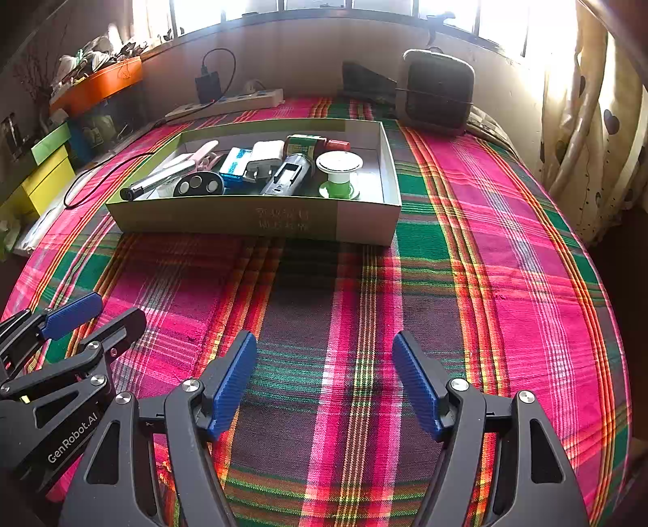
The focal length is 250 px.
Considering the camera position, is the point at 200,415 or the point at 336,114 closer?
the point at 200,415

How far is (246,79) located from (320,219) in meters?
0.512

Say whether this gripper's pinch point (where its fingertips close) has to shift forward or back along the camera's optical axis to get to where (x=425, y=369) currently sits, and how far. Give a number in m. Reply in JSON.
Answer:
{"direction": "back", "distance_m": 0.050}

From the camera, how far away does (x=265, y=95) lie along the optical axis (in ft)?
1.227

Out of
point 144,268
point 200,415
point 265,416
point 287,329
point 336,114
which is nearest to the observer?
point 200,415

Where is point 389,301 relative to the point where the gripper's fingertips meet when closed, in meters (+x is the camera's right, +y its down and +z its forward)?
(0.037, -0.020, 0.008)

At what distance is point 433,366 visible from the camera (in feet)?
0.266

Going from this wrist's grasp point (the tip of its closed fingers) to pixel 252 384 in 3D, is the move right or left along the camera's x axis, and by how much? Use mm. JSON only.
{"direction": "left", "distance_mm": 35}

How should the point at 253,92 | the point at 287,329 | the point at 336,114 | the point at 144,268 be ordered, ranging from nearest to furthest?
the point at 287,329, the point at 144,268, the point at 336,114, the point at 253,92

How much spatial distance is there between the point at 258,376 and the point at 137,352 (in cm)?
8.0

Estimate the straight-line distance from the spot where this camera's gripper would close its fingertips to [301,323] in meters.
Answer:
0.015

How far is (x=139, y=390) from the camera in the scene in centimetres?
10.0

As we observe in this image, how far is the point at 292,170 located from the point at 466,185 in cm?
17.7

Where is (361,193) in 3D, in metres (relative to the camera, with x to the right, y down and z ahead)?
(0.032, -0.064, 0.195)

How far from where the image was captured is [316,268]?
0.498ft

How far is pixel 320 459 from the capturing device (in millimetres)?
87

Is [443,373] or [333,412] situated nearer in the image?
[443,373]

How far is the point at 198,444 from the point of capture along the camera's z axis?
4.7cm

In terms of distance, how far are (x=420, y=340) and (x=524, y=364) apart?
0.245 ft

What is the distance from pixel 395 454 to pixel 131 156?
20.27 inches

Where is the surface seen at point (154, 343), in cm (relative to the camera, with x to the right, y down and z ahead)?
(-9.9, 4.2, 11.9)

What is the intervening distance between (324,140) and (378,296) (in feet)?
0.472

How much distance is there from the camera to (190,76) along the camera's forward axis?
15.66 inches

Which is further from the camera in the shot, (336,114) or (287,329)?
(336,114)

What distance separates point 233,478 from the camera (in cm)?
7.9

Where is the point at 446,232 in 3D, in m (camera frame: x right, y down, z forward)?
(0.094, -0.030, 0.171)

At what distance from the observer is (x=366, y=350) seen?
0.394 ft
